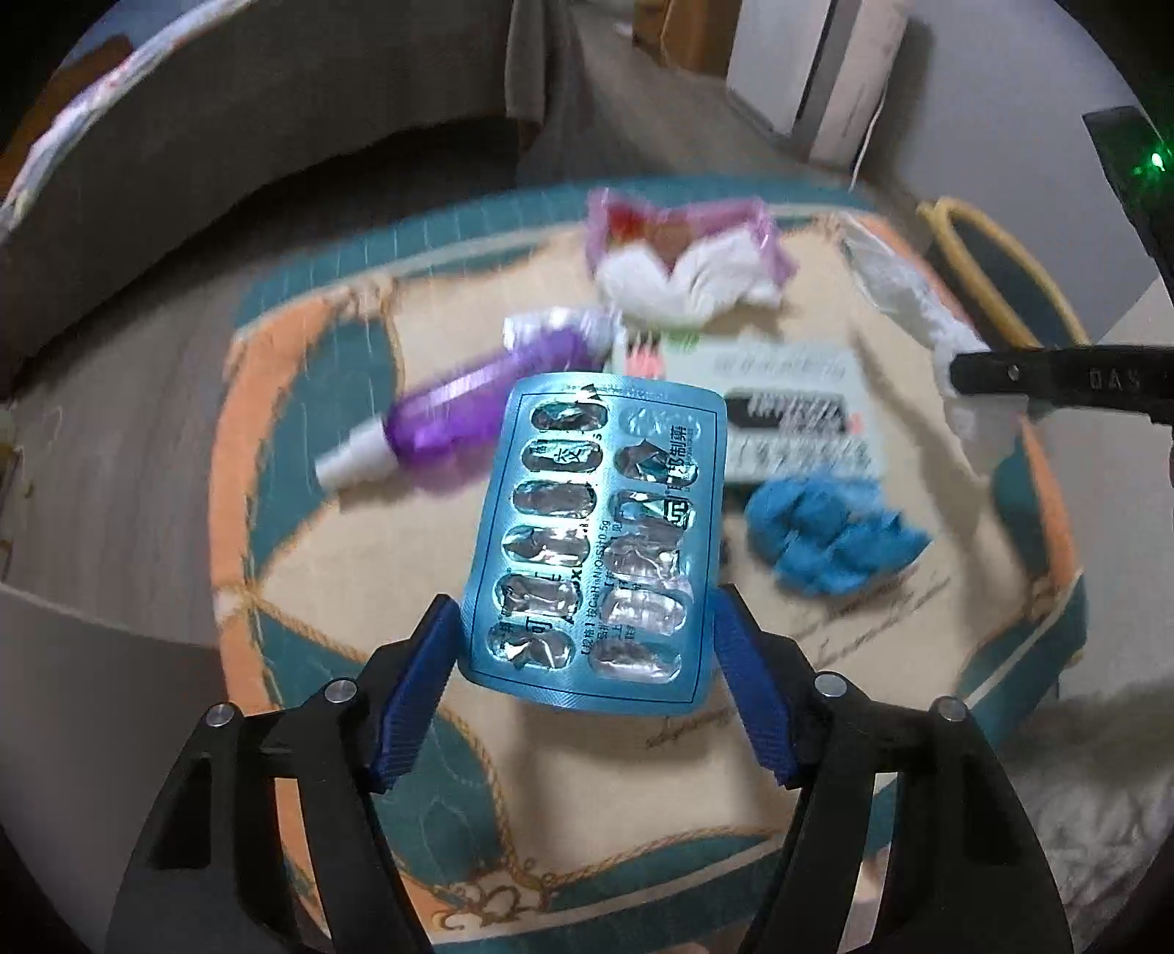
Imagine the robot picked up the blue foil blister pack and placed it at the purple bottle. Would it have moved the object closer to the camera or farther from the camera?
Farther
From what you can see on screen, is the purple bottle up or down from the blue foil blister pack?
Up
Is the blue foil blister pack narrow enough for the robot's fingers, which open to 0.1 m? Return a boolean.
True
